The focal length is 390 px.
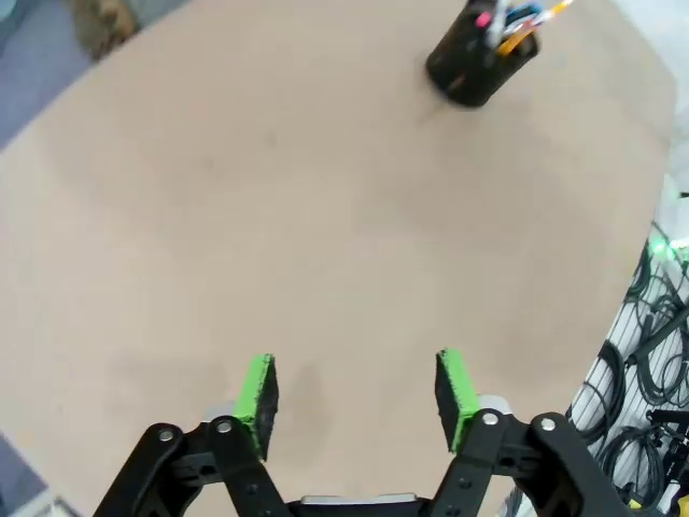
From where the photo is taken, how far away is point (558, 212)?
0.382m

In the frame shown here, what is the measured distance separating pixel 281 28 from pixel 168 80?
124 mm

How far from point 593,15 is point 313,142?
628mm

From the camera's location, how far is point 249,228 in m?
0.301

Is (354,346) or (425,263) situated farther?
(425,263)

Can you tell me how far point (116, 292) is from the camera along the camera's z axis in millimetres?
268

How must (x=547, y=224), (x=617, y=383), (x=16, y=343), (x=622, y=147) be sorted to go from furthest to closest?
(x=617, y=383) → (x=622, y=147) → (x=547, y=224) → (x=16, y=343)

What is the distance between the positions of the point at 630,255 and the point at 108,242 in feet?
1.878

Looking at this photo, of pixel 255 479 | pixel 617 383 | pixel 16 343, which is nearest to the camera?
pixel 255 479

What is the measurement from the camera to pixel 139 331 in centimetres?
26.8

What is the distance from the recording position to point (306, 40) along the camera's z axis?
13.50 inches

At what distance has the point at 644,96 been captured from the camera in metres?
0.498

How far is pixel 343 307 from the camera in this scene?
0.309 meters

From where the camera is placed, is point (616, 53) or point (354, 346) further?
point (616, 53)

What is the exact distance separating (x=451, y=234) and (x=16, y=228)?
1.278 feet

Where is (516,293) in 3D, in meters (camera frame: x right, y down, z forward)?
(0.166, 0.028, 0.351)

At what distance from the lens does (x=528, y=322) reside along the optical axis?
35.0 cm

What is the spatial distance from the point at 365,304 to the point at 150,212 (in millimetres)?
189

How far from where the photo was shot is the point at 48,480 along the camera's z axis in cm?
22.5

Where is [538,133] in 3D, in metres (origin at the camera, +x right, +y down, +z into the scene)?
(0.225, -0.152, 0.396)

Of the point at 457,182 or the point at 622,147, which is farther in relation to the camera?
the point at 622,147

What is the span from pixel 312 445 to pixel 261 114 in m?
0.280

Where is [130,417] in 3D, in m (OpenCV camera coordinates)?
(-0.166, 0.119, 0.256)
